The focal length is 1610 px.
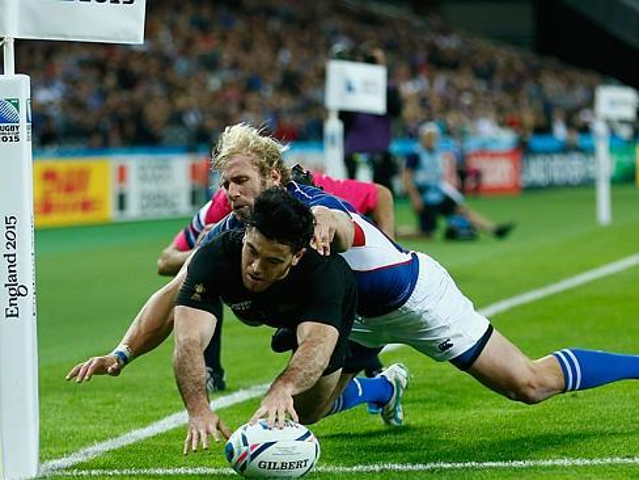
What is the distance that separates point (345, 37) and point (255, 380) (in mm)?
34576

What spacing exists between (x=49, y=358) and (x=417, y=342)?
4968 millimetres

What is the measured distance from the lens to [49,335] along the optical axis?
13603 millimetres

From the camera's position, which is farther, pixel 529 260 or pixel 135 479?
pixel 529 260

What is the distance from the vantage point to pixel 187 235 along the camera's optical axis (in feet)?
31.8

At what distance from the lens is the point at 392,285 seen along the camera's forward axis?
296 inches

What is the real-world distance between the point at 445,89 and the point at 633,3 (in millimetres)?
10915

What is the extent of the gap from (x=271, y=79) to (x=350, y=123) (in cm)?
2096

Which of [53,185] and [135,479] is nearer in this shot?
[135,479]

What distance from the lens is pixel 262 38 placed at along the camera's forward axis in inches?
1618

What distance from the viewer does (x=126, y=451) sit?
7.99 m

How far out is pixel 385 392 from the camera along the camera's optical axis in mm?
8646

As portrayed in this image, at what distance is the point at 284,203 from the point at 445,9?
1906 inches

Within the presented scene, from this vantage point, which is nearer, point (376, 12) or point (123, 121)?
point (123, 121)

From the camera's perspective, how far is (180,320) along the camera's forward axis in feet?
22.6

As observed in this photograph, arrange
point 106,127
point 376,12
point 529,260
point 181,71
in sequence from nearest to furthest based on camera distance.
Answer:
point 529,260, point 106,127, point 181,71, point 376,12

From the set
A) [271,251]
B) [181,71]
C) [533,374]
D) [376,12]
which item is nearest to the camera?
[271,251]

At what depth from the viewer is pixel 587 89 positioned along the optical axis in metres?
48.7

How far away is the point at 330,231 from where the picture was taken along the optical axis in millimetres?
6922

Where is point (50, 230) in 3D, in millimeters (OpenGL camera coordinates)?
(-4243, 155, -25360)

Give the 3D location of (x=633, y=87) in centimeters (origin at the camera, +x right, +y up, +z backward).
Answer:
(1043, 507, -5333)

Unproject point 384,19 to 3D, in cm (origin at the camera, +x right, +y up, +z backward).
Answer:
(197, 670, -4874)

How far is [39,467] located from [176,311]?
1.06 meters
